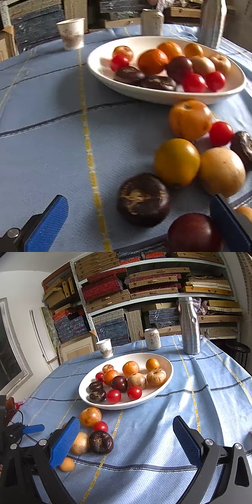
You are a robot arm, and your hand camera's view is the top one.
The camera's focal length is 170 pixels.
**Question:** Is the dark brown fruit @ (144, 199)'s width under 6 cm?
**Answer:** yes

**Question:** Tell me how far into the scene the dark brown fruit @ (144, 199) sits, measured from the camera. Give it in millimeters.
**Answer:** approximately 116 mm

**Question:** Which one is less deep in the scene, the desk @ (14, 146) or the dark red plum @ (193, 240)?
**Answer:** the dark red plum

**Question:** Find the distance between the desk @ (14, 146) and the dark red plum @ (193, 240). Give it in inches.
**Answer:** approximately 8.2 in

